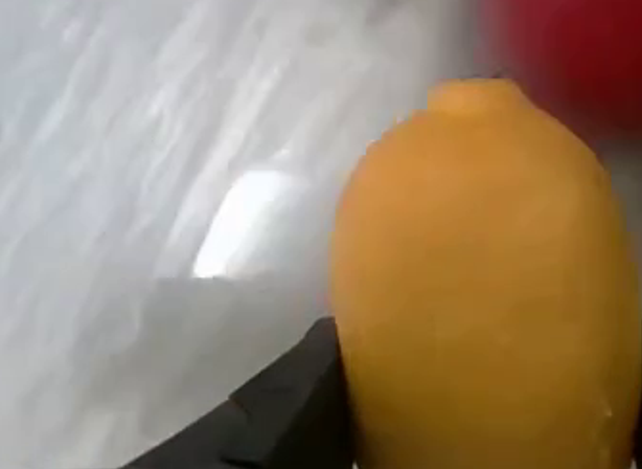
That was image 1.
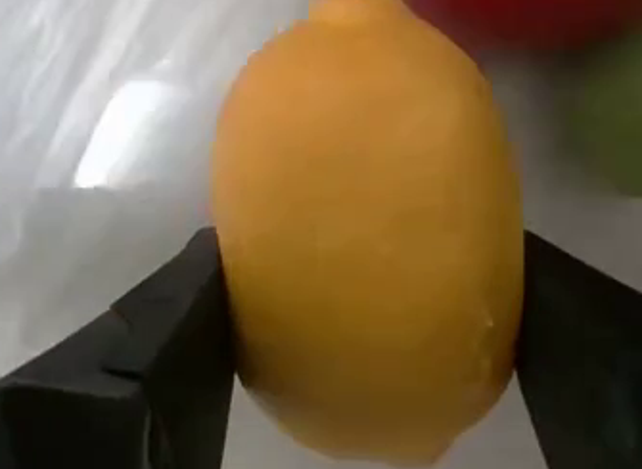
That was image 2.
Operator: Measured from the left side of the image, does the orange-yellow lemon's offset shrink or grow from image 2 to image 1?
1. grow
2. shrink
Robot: 1. grow
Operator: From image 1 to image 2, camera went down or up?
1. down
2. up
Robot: 1. down
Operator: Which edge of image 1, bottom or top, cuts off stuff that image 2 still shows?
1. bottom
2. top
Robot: 1. bottom
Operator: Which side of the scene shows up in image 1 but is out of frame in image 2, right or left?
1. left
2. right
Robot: 1. left
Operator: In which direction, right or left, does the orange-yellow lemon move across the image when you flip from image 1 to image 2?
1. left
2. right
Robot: 1. left
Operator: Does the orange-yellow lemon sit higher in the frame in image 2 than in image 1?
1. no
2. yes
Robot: 2. yes
